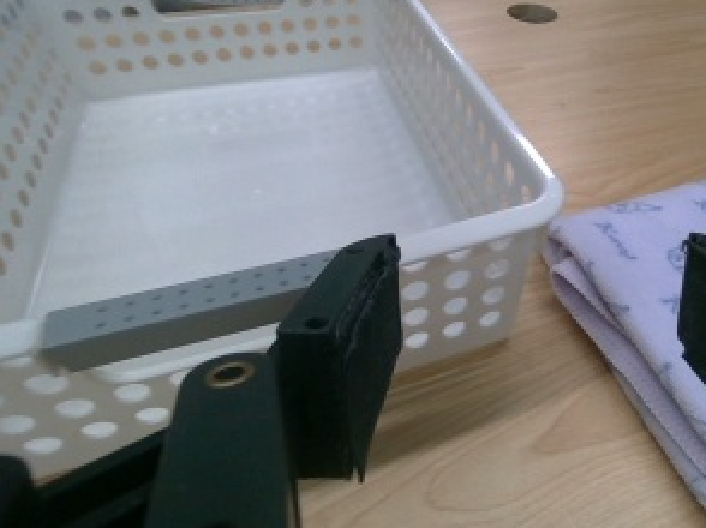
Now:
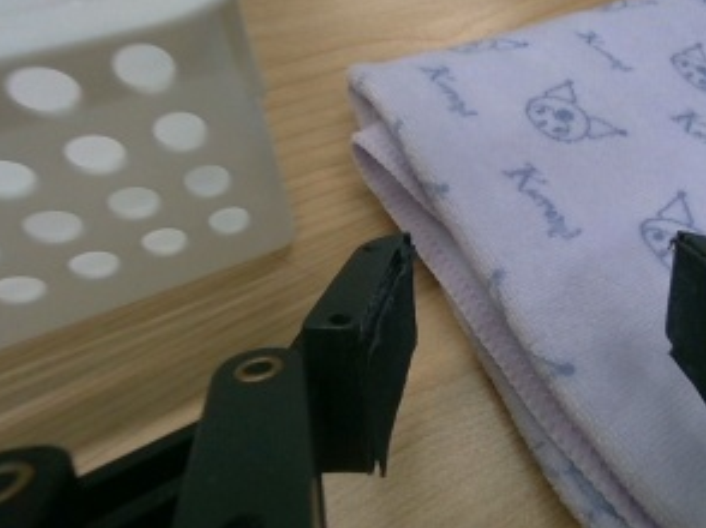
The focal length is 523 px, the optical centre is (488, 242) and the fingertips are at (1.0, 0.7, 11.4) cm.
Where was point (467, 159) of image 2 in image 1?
[636, 289]
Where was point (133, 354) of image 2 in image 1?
[418, 400]
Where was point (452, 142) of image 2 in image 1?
[625, 277]
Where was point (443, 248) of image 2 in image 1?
[620, 346]
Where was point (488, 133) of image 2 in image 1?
[646, 272]
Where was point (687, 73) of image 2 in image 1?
out of view
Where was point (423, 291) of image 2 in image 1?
[598, 375]
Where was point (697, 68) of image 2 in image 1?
out of view
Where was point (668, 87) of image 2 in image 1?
out of view
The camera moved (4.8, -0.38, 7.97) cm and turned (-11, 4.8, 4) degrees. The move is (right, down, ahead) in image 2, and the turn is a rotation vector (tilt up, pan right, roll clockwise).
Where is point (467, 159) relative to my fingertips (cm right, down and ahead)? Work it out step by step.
Match in image 1: (636, 289)
Lens distortion: small
With the camera's turn undone = (636, 289) rotated by (11, -4.8, -4) degrees = (589, 180)
Parallax in x = 589 − 467 = 122 px
Pixels from centre = 589 − 488 = 101 px
Depth = (focal length × move right − pixels from centre × move ahead) / parallax = (523 × 4.8 − 101 × 7.97) / 122 = (2510.4 − 804.97) / 122 = 1705.43 / 122 = 14.0 cm
Right of the camera = (x − centre x) × depth / focal length = (467 − 488) × 14.0 / 523 = -0.6 cm
Down from the camera = (y − centre y) × depth / focal length = (159 − 242) × 14.0 / 523 = -2.2 cm
From the fingertips = (right, down, depth) − fingertips = (-0.6, -2.2, 14.0) − (1.0, 0.7, 11.4) = (-1.6, -2.9, 2.6) cm
Between the fingers? no
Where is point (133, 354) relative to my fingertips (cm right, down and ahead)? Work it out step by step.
Match in image 1: (418, 400)
Lens distortion: small
With the camera's turn undone = (418, 400) rotated by (11, -4.8, -4) degrees = (384, 302)
Parallax in x = 384 − 133 = 251 px
Pixels from centre = 384 − 488 = -104 px
Depth = (focal length × move right − pixels from centre × move ahead) / parallax = (523 × 4.8 − (-104) × 7.97) / 251 = (2510.4 − (-828.88)) / 251 = 3339.28 / 251 = 13.3 cm
Right of the camera = (x − centre x) × depth / focal length = (133 − 488) × 13.3 / 523 = -9.0 cm
Down from the camera = (y − centre y) × depth / focal length = (354 − 242) × 13.3 / 523 = 2.8 cm
From the fingertips = (right, down, depth) − fingertips = (-9.0, 2.8, 13.3) − (1.0, 0.7, 11.4) = (-10.0, 2.1, 1.9) cm
Between the fingers? no
